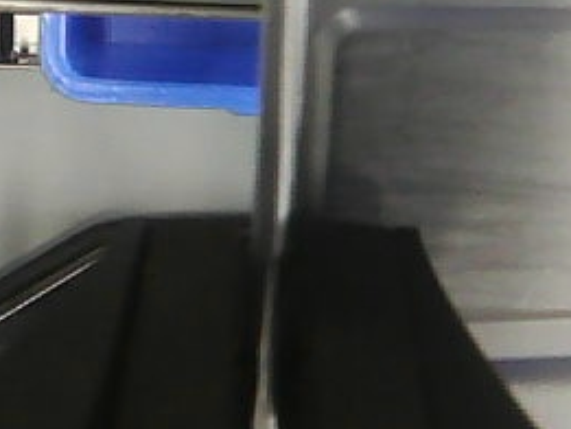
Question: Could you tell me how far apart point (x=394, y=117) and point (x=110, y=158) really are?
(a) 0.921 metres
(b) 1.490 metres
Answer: a

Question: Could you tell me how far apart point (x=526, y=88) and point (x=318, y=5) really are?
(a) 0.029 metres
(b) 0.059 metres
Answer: a

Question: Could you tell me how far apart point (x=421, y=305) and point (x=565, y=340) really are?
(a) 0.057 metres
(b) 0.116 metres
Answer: a

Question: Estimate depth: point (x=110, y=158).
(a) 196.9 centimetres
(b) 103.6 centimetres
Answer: b

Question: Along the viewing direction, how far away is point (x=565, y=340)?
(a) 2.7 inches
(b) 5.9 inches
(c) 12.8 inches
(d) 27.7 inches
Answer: b

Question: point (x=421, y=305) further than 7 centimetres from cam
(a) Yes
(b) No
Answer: a

